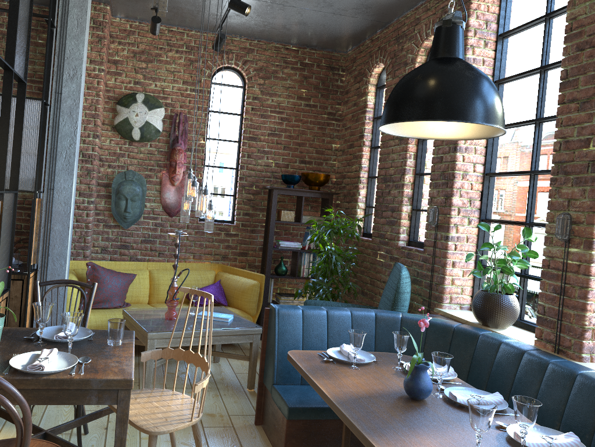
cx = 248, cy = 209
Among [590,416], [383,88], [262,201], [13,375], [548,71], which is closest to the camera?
[13,375]

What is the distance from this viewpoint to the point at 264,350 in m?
3.42

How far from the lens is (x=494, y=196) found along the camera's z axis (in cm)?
374

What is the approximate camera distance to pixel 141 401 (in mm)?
2562

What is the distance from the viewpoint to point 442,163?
3.93 m

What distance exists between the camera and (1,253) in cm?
292

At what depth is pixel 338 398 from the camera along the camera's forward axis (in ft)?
7.37

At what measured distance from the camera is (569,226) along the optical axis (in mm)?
2692

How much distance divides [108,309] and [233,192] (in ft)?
6.48

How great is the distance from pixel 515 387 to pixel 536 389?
0.42 feet

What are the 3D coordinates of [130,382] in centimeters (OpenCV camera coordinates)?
(-48, 70, 209)

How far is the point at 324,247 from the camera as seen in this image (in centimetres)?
508

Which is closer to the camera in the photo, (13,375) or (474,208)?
(13,375)

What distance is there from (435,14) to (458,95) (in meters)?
2.56

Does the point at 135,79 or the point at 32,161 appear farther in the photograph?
the point at 135,79

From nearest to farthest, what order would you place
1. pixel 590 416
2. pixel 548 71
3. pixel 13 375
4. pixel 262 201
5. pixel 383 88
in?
1. pixel 13 375
2. pixel 590 416
3. pixel 548 71
4. pixel 383 88
5. pixel 262 201

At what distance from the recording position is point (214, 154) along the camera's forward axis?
5850mm

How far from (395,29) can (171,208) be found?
2.90 meters

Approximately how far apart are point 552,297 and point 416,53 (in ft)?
8.09

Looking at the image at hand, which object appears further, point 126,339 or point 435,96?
point 126,339

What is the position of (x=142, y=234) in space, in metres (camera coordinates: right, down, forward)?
(-1.16, 0.27, 5.58)

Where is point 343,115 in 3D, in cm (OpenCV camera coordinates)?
(109, -110, 595)

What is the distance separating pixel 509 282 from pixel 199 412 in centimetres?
234
